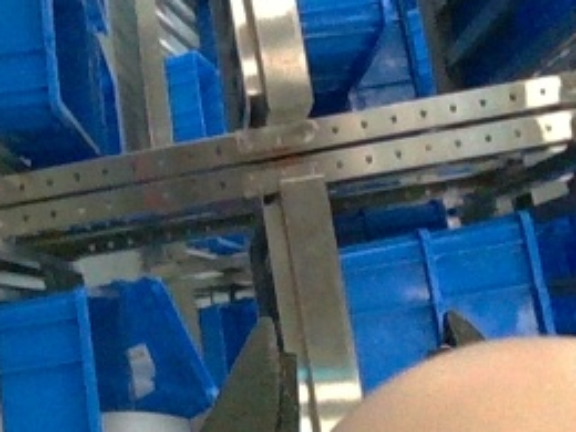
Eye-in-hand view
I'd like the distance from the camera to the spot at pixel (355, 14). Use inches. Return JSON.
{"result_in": 55.7}
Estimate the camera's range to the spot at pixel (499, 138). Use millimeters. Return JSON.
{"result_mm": 1468}
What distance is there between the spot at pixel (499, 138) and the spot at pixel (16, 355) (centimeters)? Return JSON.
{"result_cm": 84.4}
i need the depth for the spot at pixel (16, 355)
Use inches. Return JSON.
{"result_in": 54.5}
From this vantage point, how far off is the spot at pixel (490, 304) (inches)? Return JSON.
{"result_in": 54.5}
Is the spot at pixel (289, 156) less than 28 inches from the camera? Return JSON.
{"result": false}
